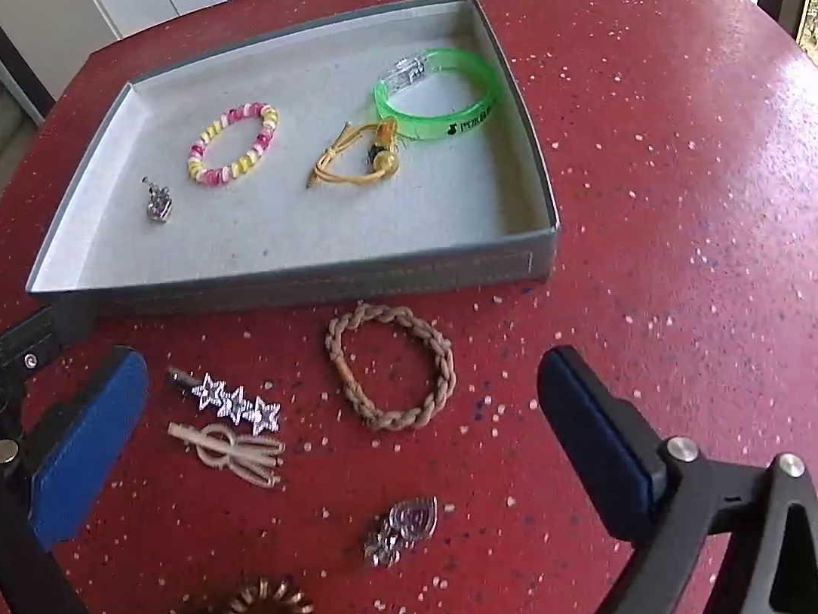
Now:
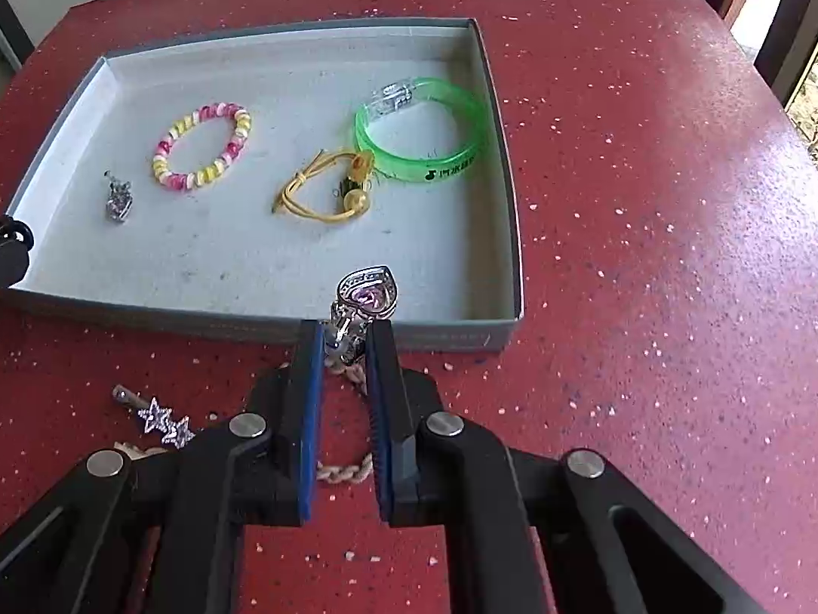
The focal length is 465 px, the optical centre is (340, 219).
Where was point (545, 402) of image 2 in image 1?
[600, 321]
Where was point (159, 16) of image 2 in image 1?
[176, 45]
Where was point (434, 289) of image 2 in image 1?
[469, 225]
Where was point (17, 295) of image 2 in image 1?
[71, 297]
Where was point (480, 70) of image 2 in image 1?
[484, 35]
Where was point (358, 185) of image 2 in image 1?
[385, 148]
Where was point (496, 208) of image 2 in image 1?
[519, 146]
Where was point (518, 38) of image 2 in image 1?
[517, 6]
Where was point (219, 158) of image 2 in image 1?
[251, 150]
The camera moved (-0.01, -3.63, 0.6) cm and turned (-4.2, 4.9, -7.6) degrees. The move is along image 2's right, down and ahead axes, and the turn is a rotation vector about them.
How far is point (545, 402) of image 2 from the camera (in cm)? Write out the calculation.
In image 1: (600, 321)
Lens distortion: too large to triangulate
Depth by eye ≈ 17.7 cm
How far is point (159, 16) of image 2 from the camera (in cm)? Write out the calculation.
In image 1: (176, 45)
Lens distortion: too large to triangulate
Depth by eye ≈ 41.9 cm
